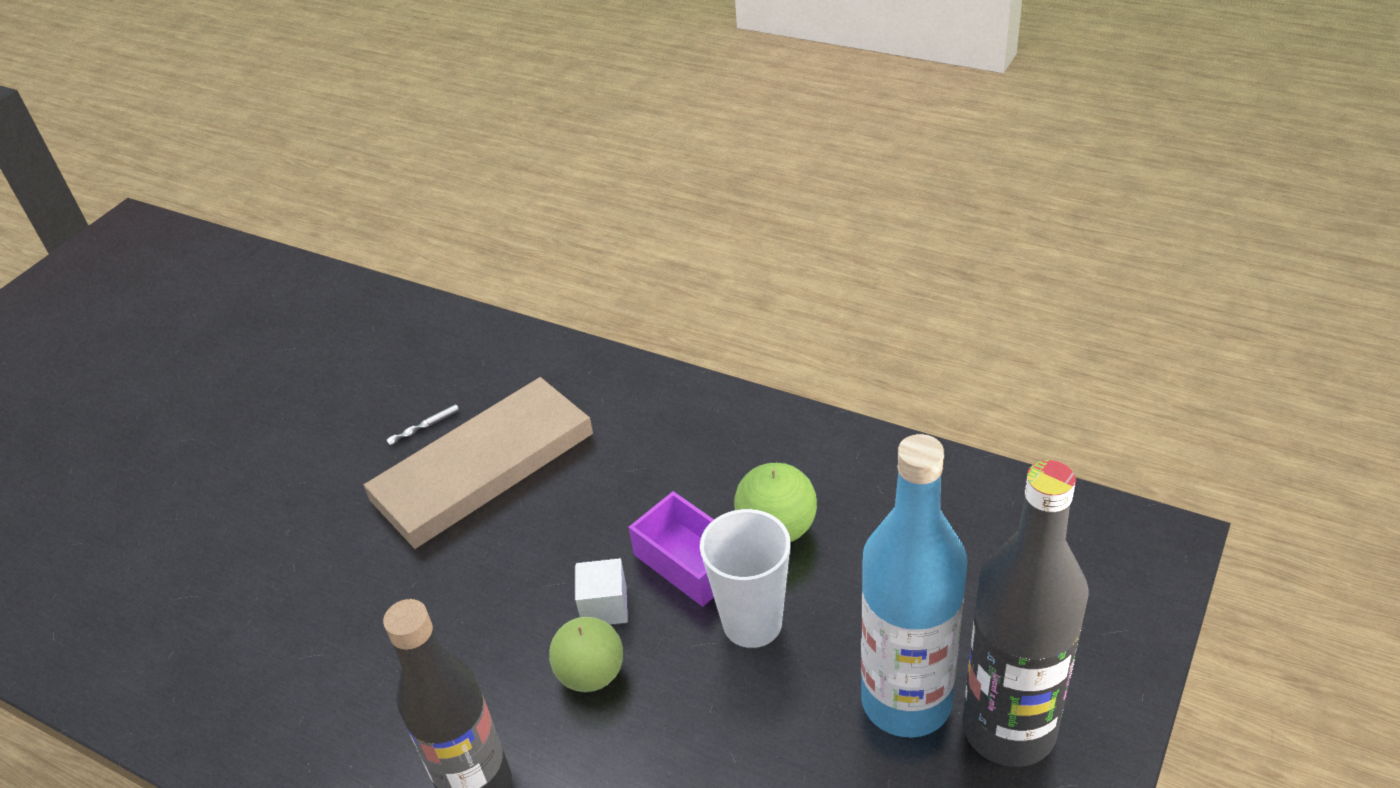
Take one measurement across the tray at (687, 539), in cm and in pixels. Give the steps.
Physical size ≈ 7.1 cm
Edges: (661, 575), (706, 515)
Size in pixels = √((706 − 661)² + (575 − 515)²) = 75 px
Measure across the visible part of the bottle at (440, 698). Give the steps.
Physical size ≈ 5.8 cm
Edges: (401, 714), (478, 685)
Size in pixels = √((478 − 401)² + (714 − 685)²) = 82 px
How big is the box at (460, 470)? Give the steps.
Physical size ≈ 22.2 cm
Edges: (387, 518), (569, 401)
Size in pixels = √((569 − 387)² + (518 − 401)²) = 216 px
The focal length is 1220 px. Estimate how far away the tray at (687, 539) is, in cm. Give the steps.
Depth = focal length × physical size / size in pixels = 1220 × 7.1 / 75 = 115.5 cm
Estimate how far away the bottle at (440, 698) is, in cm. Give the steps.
Depth = focal length × physical size / size in pixels = 1220 × 5.8 / 82 = 86.3 cm
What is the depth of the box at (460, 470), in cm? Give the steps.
Depth = focal length × physical size / size in pixels = 1220 × 22.2 / 216 = 125.4 cm
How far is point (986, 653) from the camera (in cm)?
89.3
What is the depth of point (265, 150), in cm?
321.8
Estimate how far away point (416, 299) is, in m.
1.475
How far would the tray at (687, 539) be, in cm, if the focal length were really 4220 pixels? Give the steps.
Depth = focal length × physical size / size in pixels = 4220 × 7.1 / 75 = 399.5 cm
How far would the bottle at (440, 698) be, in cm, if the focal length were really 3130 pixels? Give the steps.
Depth = focal length × physical size / size in pixels = 3130 × 5.8 / 82 = 221.4 cm
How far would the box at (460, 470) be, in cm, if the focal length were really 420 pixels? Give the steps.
Depth = focal length × physical size / size in pixels = 420 × 22.2 / 216 = 43.2 cm
